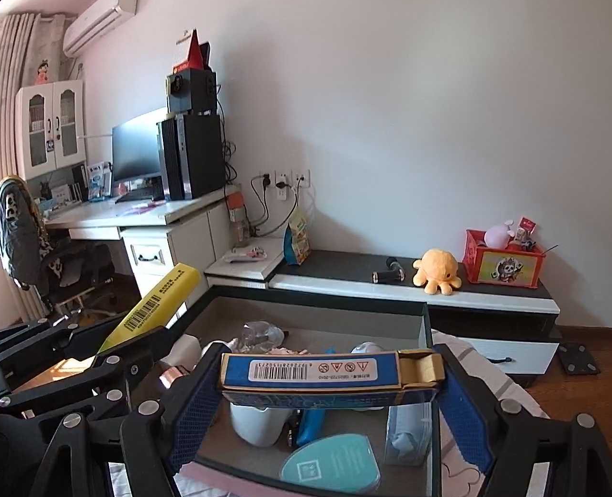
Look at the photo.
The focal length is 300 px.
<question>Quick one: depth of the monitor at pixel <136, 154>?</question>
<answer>140.7cm</answer>
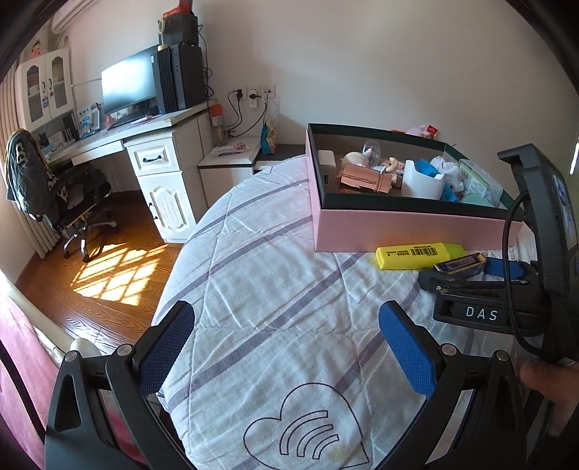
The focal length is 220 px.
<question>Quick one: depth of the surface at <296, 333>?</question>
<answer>13.8cm</answer>
